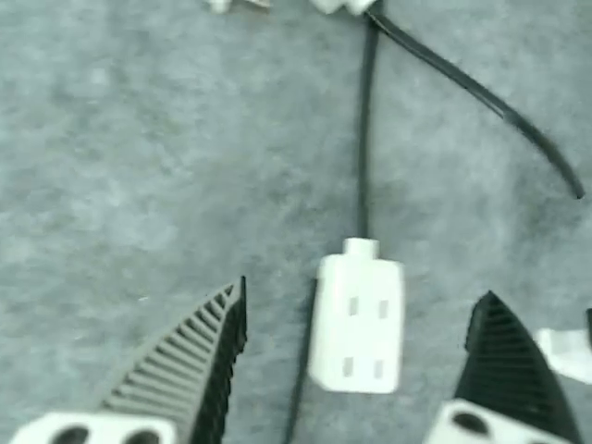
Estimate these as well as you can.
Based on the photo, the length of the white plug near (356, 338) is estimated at 56 mm.
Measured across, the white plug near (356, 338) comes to 33 mm.
